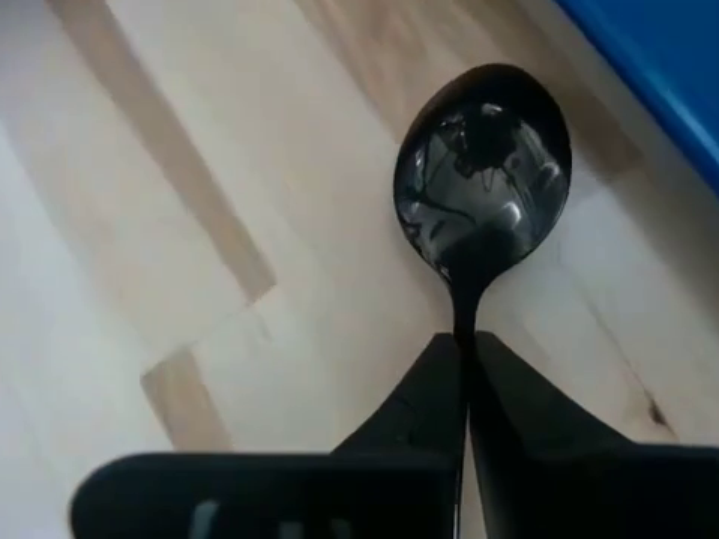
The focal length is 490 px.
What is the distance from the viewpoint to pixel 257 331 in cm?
11.7

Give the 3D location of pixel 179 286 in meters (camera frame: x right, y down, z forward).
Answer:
(-0.043, 0.004, 0.122)

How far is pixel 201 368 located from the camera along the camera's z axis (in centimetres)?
11.8

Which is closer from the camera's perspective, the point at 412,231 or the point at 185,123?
the point at 412,231

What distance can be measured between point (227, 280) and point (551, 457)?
0.09 meters

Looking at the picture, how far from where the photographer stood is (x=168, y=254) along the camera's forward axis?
124mm

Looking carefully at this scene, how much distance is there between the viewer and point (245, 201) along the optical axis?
0.398ft

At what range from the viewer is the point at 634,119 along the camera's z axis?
10.3 cm

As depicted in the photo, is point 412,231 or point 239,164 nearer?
point 412,231

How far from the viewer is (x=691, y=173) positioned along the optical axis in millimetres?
99

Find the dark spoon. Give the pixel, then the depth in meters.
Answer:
(482, 162), 0.097 meters

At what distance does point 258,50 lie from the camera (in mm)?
126

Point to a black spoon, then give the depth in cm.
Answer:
[460, 307], 10.0 cm

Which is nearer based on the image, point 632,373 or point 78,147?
point 632,373

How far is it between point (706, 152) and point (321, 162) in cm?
8.1

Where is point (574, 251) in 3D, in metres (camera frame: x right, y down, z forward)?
(0.047, -0.004, 0.103)

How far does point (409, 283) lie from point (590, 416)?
5.3 cm

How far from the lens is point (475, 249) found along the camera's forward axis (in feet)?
0.32
